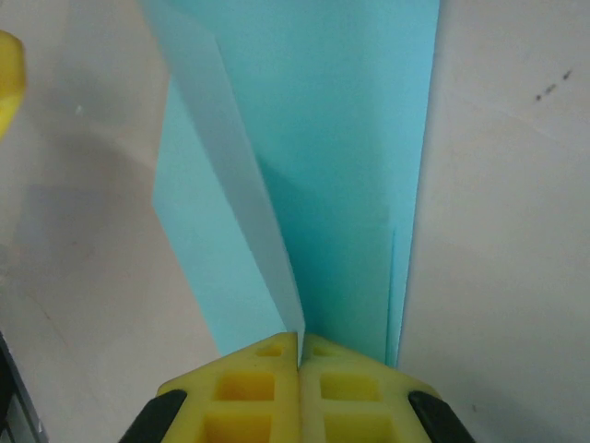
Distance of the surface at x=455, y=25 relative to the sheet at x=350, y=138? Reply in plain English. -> The sheet at x=350, y=138 and the surface at x=455, y=25 sit about 33 mm from each other.
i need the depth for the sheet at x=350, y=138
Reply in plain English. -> The sheet at x=350, y=138 lies at roughly 89 mm from the camera.
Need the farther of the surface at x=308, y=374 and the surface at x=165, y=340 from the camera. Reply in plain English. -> Seen from the camera, of the surface at x=308, y=374 and the surface at x=165, y=340 the further one is the surface at x=165, y=340.
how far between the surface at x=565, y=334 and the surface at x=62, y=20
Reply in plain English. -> The surface at x=565, y=334 and the surface at x=62, y=20 sit about 260 mm from each other.
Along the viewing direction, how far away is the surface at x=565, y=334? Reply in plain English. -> The camera sees the surface at x=565, y=334 at a depth of 65 mm.
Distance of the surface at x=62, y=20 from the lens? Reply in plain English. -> Measured from the camera, the surface at x=62, y=20 is 200 mm away.
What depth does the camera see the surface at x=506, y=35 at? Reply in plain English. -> From the lens, the surface at x=506, y=35 is about 72 mm away.
